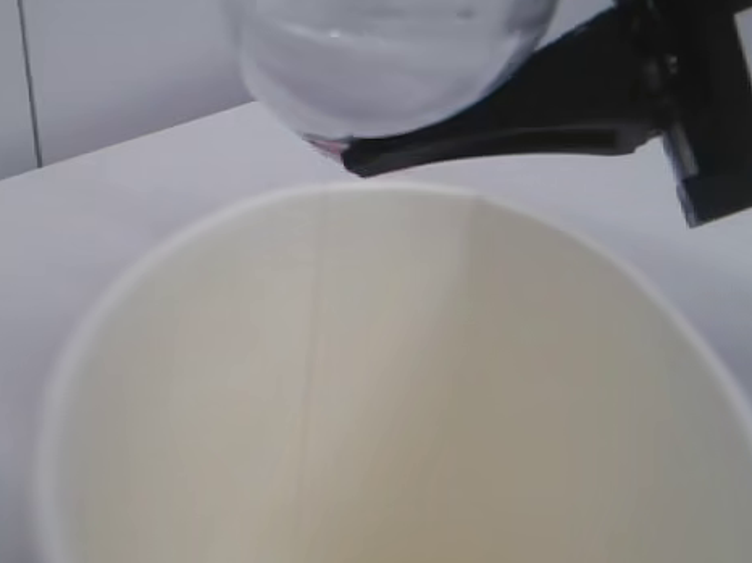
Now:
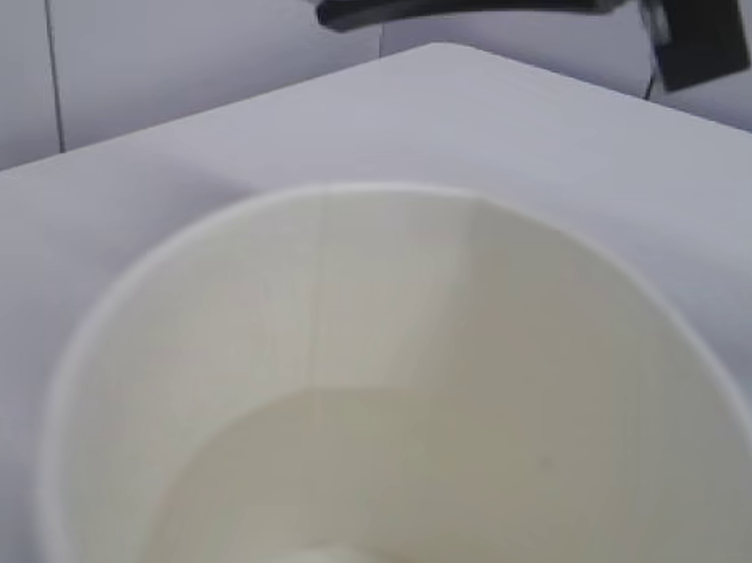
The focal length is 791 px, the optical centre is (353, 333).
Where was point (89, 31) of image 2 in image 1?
[64, 44]
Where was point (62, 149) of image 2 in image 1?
[39, 164]
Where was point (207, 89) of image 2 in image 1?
[185, 100]
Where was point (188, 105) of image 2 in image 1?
[166, 117]
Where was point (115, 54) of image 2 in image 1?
[91, 67]
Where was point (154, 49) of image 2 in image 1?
[130, 61]
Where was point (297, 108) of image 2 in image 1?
[276, 118]
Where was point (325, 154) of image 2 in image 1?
[304, 163]
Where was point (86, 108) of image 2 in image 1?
[62, 122]
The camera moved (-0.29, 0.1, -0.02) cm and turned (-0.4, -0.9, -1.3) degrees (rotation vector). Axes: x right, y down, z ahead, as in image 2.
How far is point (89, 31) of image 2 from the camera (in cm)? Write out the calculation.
Match in image 1: (64, 44)
Lens distortion: small
Corrected for the turn = (64, 44) rotated by (0.4, 0.9, 1.3) degrees = (84, 33)
Disparity in x = 84 - 89 = -5 px, too small to triangulate
Estimated depth ≈ 40.0 cm
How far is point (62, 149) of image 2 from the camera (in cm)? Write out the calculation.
Match in image 1: (39, 164)
Lens distortion: small
Corrected for the turn = (39, 164) rotated by (0.4, 0.9, 1.3) degrees = (57, 152)
Disparity in x = 57 - 62 = -5 px, too small to triangulate
Estimated depth ≈ 41.2 cm
